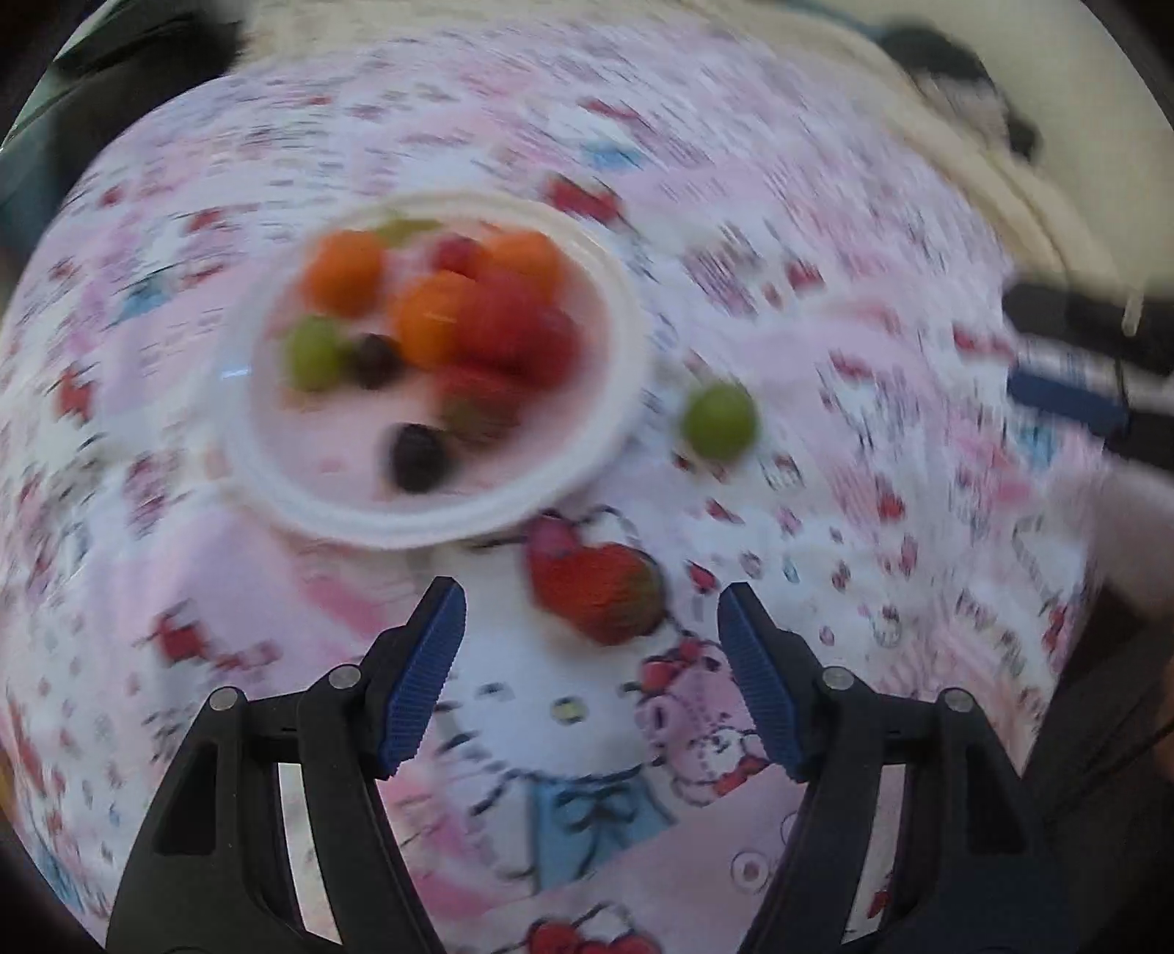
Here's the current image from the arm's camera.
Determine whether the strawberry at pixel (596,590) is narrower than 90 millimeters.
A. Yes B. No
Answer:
A
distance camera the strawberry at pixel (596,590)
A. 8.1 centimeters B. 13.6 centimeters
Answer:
B
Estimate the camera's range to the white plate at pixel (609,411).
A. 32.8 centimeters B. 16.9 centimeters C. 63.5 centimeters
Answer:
B
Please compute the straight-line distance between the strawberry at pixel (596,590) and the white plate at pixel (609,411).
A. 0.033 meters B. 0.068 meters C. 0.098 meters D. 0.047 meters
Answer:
B
